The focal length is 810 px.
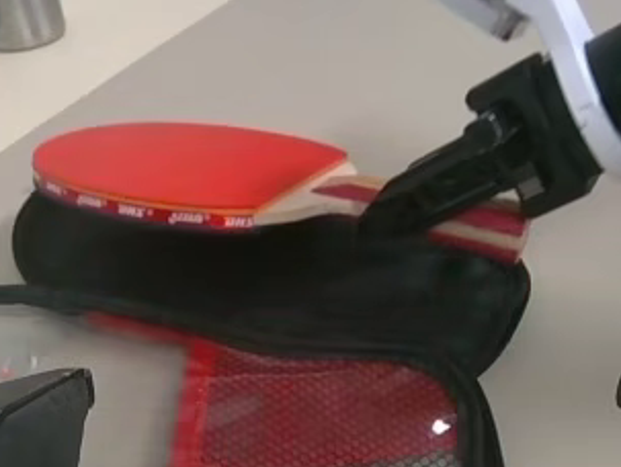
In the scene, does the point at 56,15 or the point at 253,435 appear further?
the point at 56,15

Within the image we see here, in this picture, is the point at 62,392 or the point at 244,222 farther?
the point at 244,222

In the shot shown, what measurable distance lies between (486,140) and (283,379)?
0.124 metres

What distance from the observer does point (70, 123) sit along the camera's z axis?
22.20 inches

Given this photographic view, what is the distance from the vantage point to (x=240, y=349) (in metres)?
0.338

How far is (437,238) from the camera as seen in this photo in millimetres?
366

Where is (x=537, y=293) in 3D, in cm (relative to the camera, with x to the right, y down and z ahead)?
(10.8, 3.0, 38.6)

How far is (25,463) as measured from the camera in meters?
0.076

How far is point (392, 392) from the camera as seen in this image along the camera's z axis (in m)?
0.321

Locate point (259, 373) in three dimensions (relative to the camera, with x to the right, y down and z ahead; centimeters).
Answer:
(-2.1, 5.8, 32.6)

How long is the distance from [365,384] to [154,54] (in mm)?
413

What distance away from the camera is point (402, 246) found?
40.8 centimetres

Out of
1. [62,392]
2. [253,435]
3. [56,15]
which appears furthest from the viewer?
[56,15]

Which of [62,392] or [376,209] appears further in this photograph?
[376,209]

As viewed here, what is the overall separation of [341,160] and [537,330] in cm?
12.8

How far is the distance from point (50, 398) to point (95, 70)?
0.587 m

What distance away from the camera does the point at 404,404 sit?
1.039 ft

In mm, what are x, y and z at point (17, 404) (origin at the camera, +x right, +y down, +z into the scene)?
(-29, 17, 78)

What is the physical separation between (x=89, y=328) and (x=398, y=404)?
14.9cm

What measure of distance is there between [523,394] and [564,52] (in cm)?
13.6

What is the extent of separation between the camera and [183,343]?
1.156ft

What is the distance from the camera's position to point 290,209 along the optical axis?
0.355m

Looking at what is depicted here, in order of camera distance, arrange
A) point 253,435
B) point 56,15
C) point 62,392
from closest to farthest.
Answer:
point 62,392, point 253,435, point 56,15
